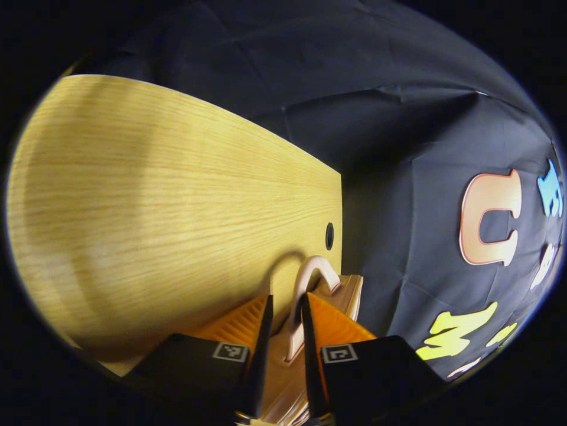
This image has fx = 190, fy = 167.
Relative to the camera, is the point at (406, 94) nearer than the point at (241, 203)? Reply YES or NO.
NO.
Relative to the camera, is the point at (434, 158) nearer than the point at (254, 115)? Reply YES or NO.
YES.
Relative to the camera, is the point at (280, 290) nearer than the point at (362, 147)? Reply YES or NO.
YES.
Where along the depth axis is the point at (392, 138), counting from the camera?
349 mm.
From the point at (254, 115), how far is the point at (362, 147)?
283 mm.
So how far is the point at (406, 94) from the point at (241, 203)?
459 mm.
